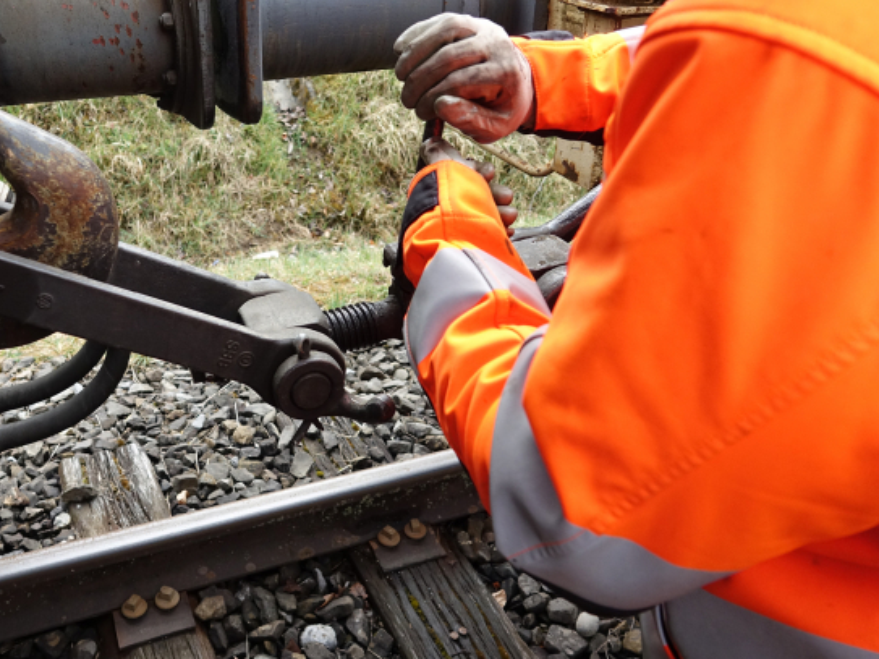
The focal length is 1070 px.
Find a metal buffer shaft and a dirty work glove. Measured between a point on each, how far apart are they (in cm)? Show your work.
Metal buffer shaft: at (146, 18), depth ≈ 142.6 cm
Dirty work glove: at (465, 76), depth ≈ 122.2 cm
Difference in the image plane ≈ 40.8 cm
Depth difference = 142.6 - 122.2 = 20.4 cm
Distance = √(difference in the image plane² + depth difference²) = √(40.8² + 20.4²) = 45.6 cm
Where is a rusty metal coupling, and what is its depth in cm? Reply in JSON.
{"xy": [46, 198], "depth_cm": 105.6}
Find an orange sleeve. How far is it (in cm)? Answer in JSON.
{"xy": [463, 308], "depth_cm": 95.2}
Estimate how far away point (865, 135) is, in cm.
64.6
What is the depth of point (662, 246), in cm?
69.9
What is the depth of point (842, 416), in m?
0.68
